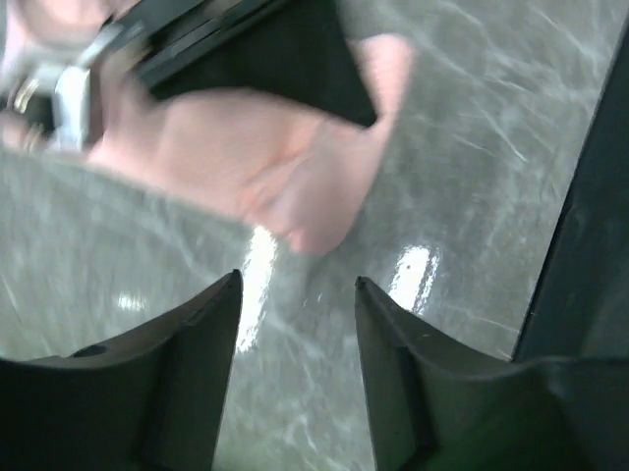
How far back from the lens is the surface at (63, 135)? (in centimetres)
18.2 cm

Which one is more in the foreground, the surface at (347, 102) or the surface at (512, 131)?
the surface at (347, 102)

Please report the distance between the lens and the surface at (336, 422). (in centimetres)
25.9 cm

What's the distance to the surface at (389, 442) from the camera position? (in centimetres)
8.2 cm

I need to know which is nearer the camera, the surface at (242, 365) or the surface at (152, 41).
the surface at (152, 41)

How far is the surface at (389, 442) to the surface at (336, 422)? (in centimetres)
19.5 cm

